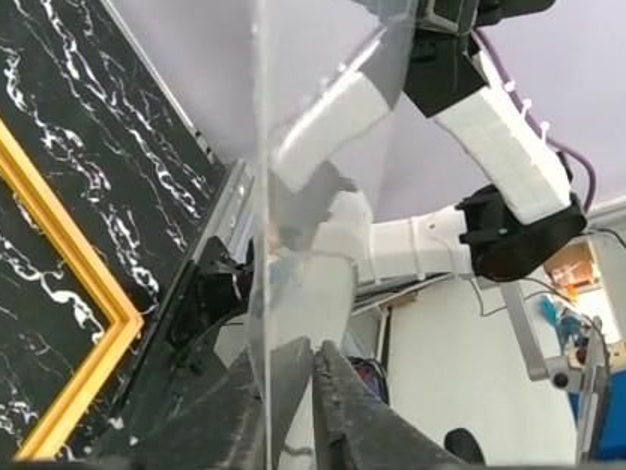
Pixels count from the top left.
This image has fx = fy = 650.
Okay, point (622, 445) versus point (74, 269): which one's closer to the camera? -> point (74, 269)
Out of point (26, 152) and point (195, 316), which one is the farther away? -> point (195, 316)
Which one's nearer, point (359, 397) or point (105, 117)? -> point (359, 397)
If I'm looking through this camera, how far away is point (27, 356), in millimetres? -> 549 mm
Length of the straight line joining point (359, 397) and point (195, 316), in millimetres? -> 691 mm
